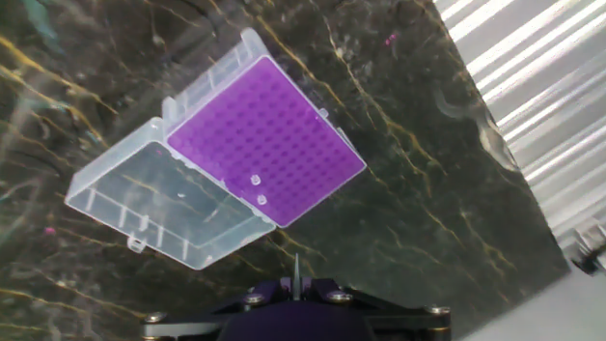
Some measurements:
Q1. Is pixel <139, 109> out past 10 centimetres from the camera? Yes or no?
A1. yes

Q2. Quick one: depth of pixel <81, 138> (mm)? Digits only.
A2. 294

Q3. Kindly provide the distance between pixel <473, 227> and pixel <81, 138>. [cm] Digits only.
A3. 37.4

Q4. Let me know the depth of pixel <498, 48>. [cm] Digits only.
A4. 33.9

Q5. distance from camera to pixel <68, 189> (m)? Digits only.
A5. 0.312

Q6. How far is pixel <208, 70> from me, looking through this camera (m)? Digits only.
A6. 0.287

